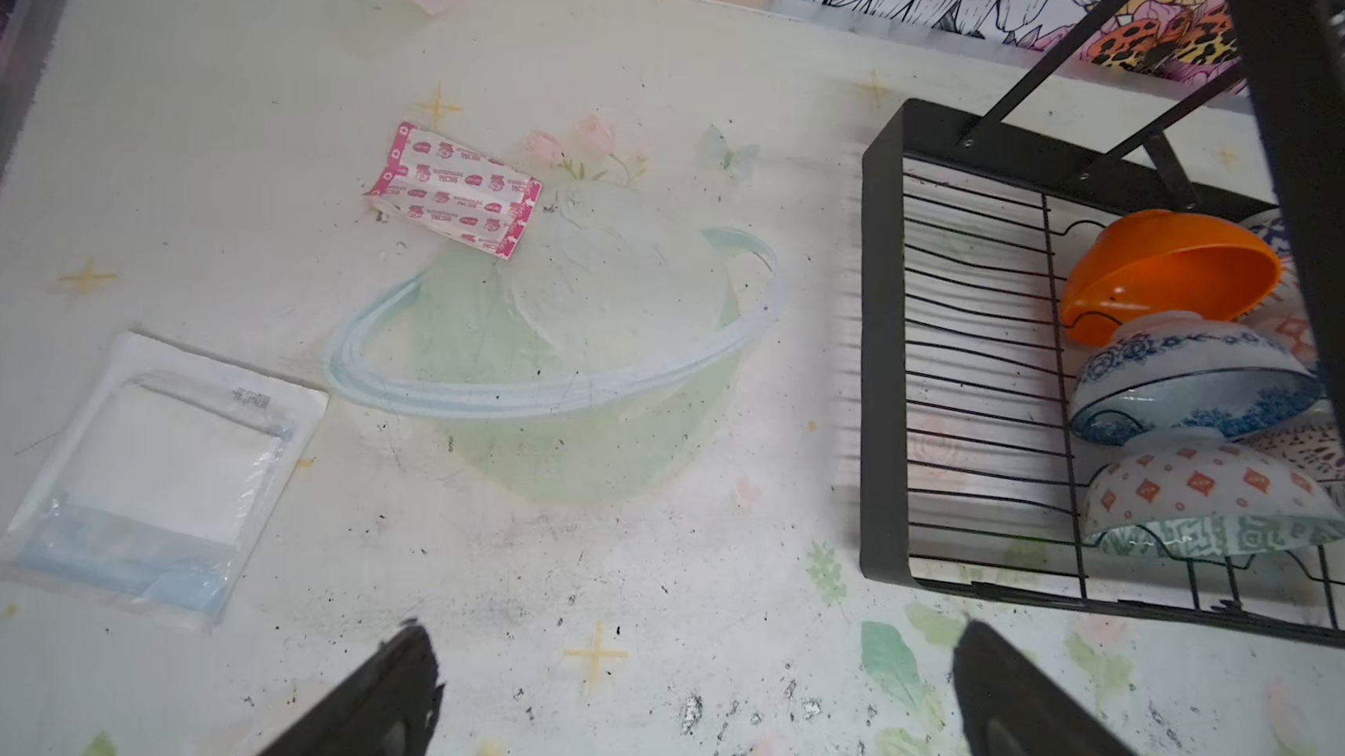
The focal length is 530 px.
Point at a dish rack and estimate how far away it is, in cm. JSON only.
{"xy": [992, 201], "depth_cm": 41.0}
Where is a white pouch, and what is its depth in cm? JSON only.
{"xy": [147, 506], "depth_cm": 25.4}
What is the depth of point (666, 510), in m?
0.310
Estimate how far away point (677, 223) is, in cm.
35.8
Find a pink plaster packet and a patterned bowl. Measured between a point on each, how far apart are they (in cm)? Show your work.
Pink plaster packet: pixel (446, 188), depth ≈ 32.8 cm
Patterned bowl: pixel (1181, 371), depth ≈ 30.3 cm
Offset in the image plane ≈ 44.5 cm
Depth offset = 32.8 − 30.3 = 2.5 cm
Distance = √(offset in the image plane² + depth offset²) = √(44.5² + 2.5²) = 44.6 cm
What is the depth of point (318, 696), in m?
0.252
